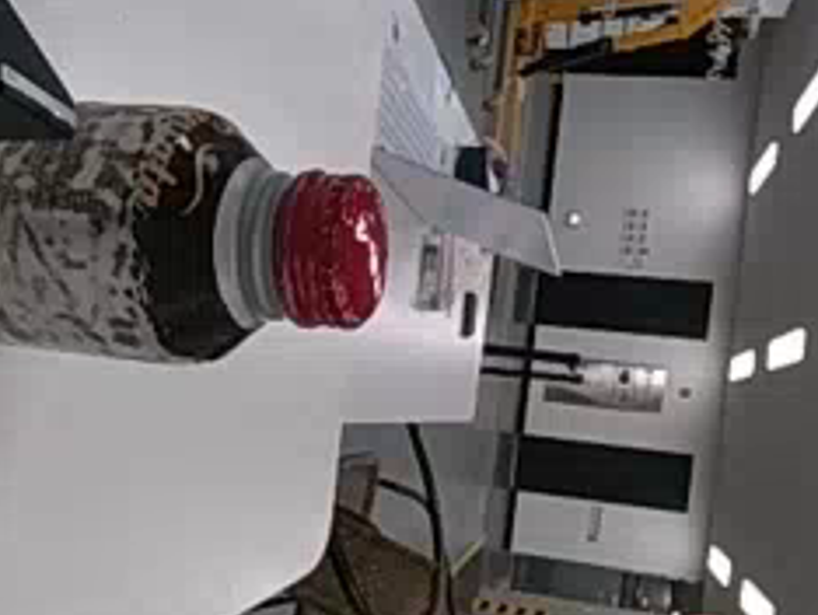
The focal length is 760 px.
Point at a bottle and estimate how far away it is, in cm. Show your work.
Pixel: (120, 242)
Endpoints: (111, 106), (111, 354)
Apparent size = 354 - 106 = 248 px
True size ~ 5.9 cm
Distance from the camera = focal length * true size / apparent size = 760 * 5.9 / 248 = 18.1 cm
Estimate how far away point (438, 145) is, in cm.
123.4
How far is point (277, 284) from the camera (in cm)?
18.0
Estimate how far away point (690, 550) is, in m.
8.09
